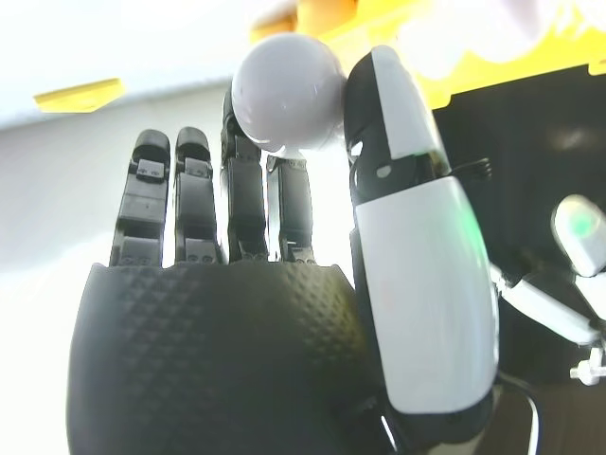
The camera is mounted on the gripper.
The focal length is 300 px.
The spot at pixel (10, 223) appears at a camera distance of 28.0 cm.
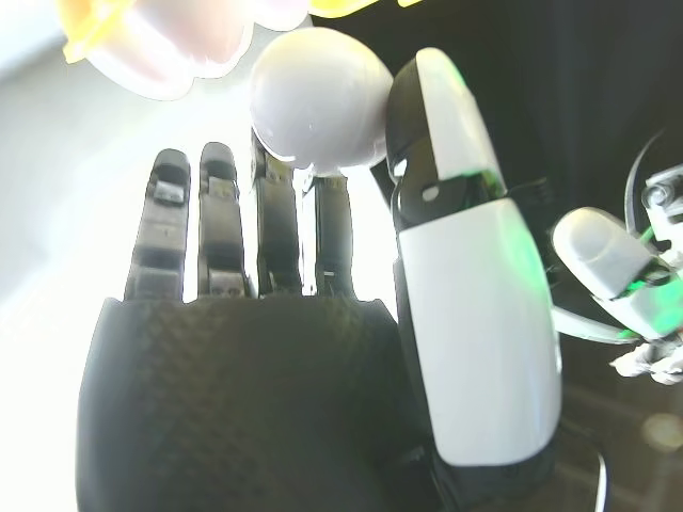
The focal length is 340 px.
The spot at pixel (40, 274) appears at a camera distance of 29.8 cm.
